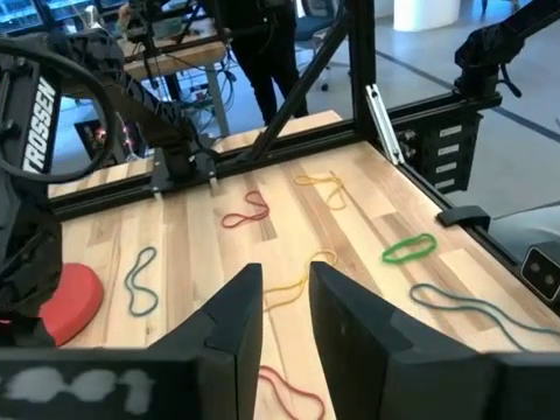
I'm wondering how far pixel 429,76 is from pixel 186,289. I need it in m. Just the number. 3.486
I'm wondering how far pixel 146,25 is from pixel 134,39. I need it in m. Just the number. 0.092
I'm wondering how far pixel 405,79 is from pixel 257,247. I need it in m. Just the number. 3.360
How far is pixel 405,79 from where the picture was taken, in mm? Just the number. 3459
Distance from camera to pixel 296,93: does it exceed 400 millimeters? yes
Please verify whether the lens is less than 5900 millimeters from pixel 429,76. yes
